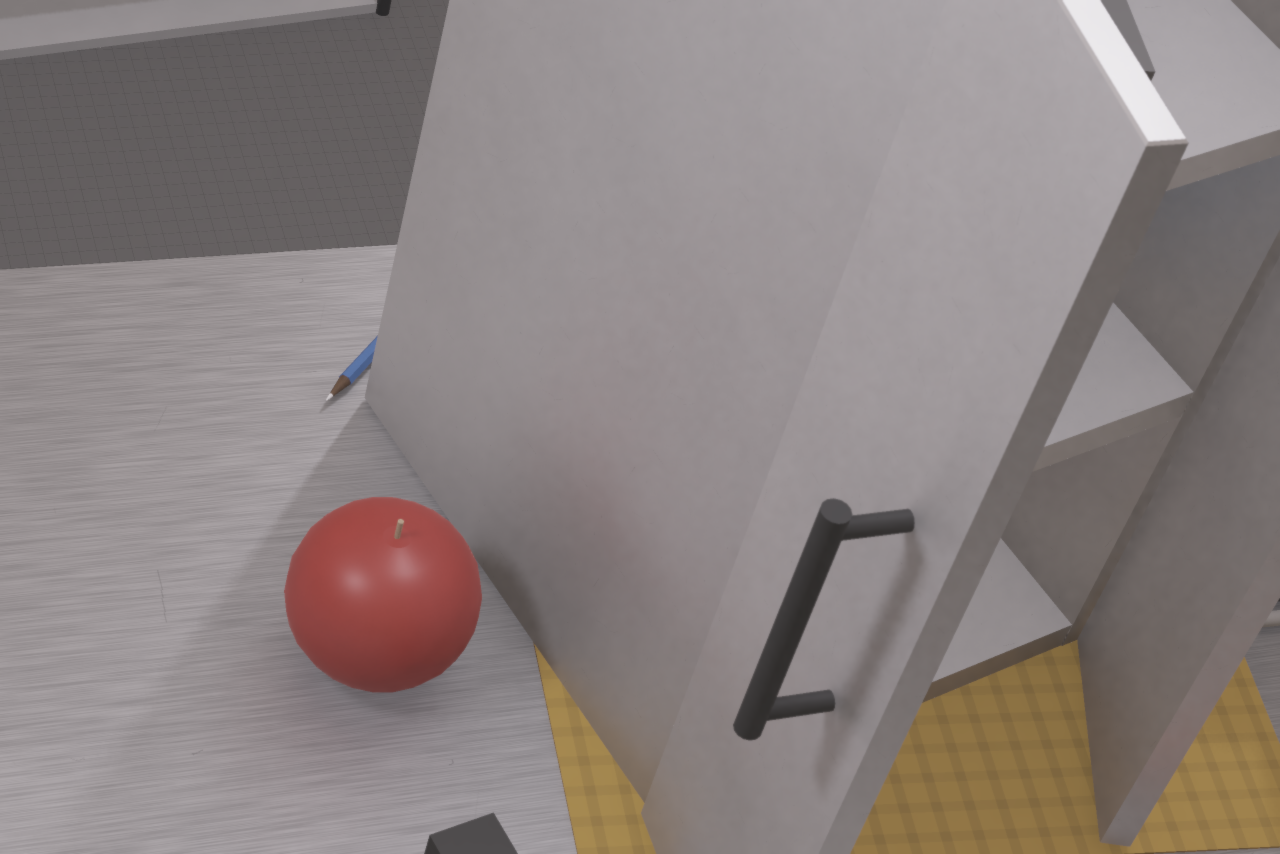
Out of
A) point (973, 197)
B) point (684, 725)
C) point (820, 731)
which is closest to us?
point (973, 197)

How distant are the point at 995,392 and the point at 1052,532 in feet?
1.448

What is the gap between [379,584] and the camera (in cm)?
118.8

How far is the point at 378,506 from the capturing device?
3.984 ft

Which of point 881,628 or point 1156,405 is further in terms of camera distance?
point 1156,405

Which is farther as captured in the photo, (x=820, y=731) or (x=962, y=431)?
(x=820, y=731)

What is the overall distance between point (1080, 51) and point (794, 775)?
346mm

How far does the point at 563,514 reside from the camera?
121.9 cm

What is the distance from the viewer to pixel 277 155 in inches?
104.17

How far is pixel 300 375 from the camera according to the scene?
1.356 m

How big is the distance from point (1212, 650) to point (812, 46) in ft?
1.112

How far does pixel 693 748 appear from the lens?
1.159 meters

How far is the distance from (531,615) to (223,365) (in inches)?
7.95

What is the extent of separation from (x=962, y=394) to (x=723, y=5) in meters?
0.185

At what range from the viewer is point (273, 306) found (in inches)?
54.41

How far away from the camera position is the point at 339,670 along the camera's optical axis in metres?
1.205

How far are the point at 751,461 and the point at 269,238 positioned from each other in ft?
5.074

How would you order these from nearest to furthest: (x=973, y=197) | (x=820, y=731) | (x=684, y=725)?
(x=973, y=197), (x=820, y=731), (x=684, y=725)

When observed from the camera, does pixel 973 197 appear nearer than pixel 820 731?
Yes

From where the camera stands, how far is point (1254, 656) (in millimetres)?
1366

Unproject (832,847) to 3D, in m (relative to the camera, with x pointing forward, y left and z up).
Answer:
(1.054, -0.071, -0.155)

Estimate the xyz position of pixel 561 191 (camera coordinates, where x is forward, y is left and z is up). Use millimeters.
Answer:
(1145, 31, 94)

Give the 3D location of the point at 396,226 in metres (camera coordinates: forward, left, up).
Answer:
(2.617, 0.222, 0.183)
